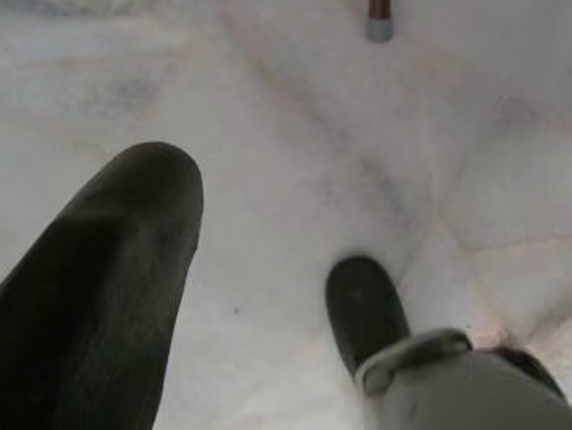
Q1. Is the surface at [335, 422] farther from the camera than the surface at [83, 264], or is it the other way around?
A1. the surface at [335, 422]

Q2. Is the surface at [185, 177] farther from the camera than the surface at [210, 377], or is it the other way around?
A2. the surface at [210, 377]

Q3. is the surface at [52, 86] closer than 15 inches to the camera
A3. no

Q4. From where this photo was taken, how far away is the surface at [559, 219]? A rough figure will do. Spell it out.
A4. twenty-three inches

